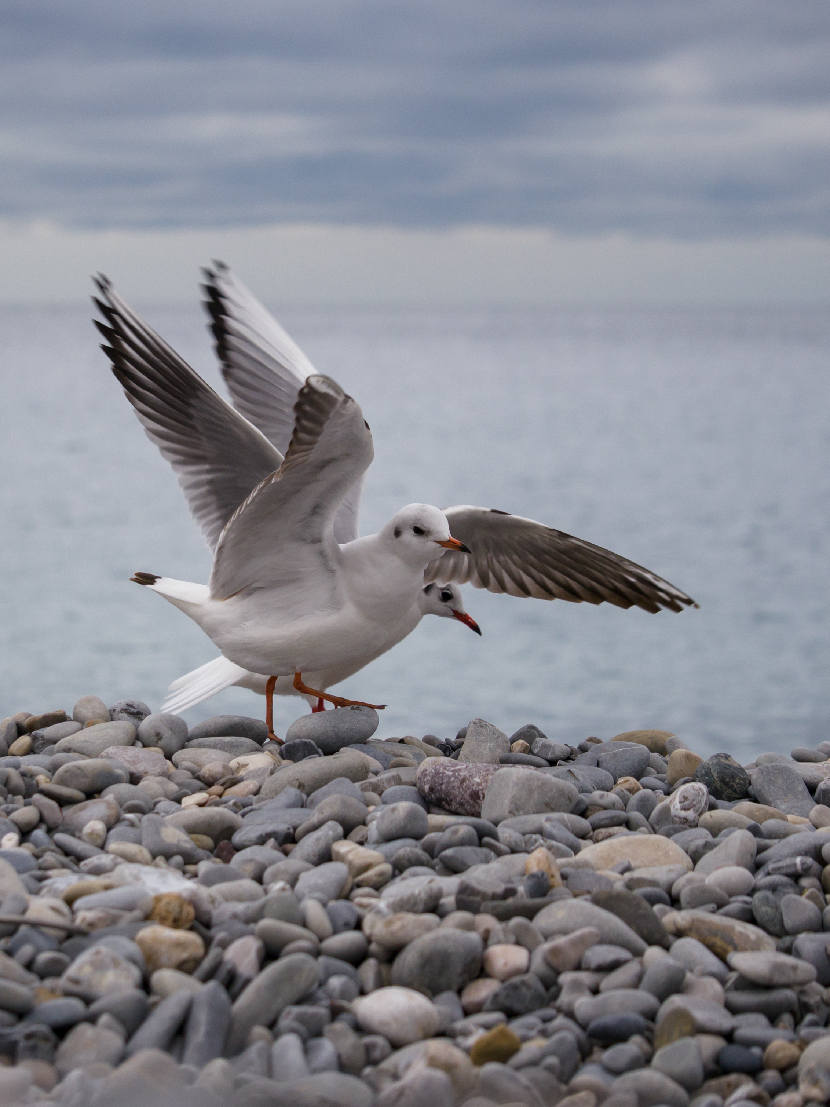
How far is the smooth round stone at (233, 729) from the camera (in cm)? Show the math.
Opposite edges: (190, 727), (267, 732)
True span ≈ 26.7 cm
Apparent span = √((267 - 190)² + (732 - 727)²) = 77 px
Focal length ≈ 1470 px
Distance from the camera = focal length × true span / apparent span = 1470 × 26.7 / 77 = 509.7 cm
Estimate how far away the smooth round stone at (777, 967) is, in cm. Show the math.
Opposite edges: (731, 967), (816, 970)
True span ≈ 19.1 cm
Apparent span = √((816 - 731)² + (970 - 967)²) = 85 px
Distance from the camera = focal length × true span / apparent span = 1470 × 19.1 / 85 = 330.3 cm
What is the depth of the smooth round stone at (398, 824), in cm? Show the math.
Opposite edges: (367, 828), (428, 823)
True span ≈ 16.2 cm
Apparent span = √((428 - 367)² + (828 - 823)²) = 61 px
Distance from the camera = focal length × true span / apparent span = 1470 × 16.2 / 61 = 390.4 cm
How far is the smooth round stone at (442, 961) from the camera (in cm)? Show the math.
Opposite edges: (392, 963), (482, 963)
True span ≈ 19.8 cm
Apparent span = 482 - 392 = 90 px
Distance from the camera = focal length × true span / apparent span = 1470 × 19.8 / 90 = 323.4 cm
